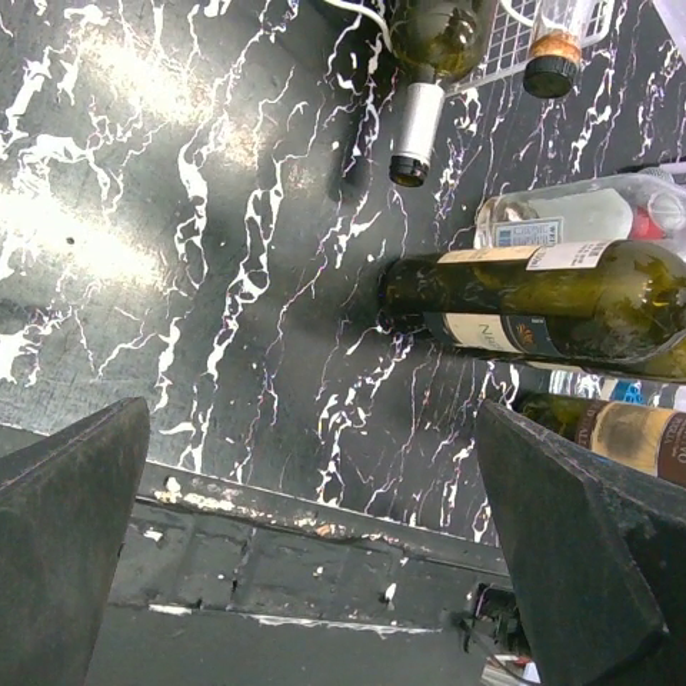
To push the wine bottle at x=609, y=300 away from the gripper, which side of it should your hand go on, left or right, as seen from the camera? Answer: Left.
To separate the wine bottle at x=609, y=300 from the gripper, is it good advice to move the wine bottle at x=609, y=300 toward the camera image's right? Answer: Yes.
